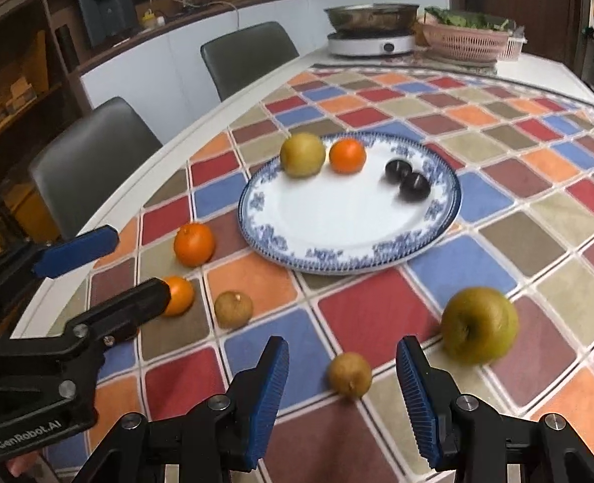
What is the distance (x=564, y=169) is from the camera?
27.0 cm

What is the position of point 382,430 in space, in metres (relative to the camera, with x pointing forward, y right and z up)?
(0.152, 0.047, -0.110)

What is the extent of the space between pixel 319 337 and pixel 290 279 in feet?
0.19

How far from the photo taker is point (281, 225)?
11.25 inches

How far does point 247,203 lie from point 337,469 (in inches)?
9.81

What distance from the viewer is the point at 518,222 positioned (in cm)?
23.3

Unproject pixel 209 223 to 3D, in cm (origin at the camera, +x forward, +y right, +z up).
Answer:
(32.4, -9.4, 2.0)

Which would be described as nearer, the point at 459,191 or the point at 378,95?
the point at 459,191

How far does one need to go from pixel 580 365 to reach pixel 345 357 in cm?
17.0

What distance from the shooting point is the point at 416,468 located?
129 mm

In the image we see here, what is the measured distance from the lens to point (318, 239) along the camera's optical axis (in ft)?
0.87

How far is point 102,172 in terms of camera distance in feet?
2.38

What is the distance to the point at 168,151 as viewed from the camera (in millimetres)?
509

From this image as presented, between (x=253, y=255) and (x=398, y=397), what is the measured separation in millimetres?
170

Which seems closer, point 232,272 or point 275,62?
point 232,272

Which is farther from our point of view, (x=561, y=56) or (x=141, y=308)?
(x=561, y=56)

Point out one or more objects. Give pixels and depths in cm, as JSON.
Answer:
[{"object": "blue-rimmed white plate", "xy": [338, 262], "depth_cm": 23.2}]

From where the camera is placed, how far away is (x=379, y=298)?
21.6 cm
